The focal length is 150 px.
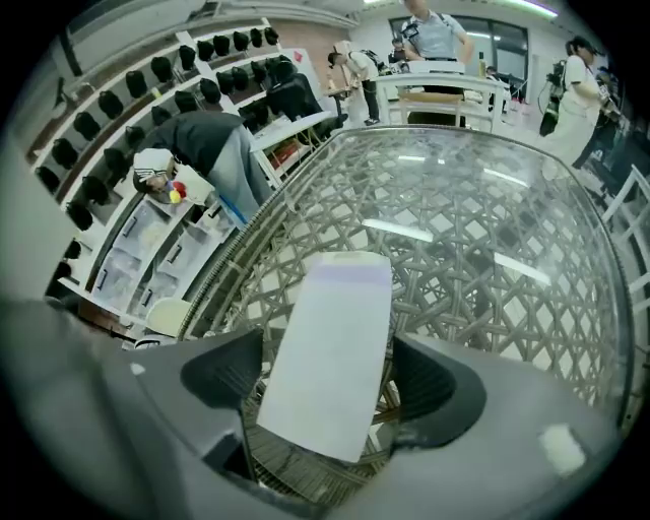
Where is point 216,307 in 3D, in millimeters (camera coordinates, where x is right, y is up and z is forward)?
(-174, -75, 203)

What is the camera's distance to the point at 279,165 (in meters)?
1.70

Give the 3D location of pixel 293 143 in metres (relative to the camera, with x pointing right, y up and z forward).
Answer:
(-0.472, 1.553, 1.744)

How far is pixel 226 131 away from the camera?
1.528 feet

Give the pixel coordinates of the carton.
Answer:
(330, 354)

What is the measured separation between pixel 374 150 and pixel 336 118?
59.01 inches

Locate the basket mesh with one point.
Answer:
(488,235)

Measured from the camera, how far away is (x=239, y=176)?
0.63 meters

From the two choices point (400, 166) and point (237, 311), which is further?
point (400, 166)

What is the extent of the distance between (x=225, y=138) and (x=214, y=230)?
0.86 m

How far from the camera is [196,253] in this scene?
1.16 m

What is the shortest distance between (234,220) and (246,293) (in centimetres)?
76.6

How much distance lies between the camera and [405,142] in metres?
0.26

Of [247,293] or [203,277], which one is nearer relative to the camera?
[247,293]

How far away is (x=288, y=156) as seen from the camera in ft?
5.76

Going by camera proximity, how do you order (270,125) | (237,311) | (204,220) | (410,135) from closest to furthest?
(237,311) → (410,135) → (204,220) → (270,125)

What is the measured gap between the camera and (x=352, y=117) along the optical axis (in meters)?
2.31

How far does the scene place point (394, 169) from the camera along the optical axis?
231mm

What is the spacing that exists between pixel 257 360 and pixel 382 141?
428 millimetres
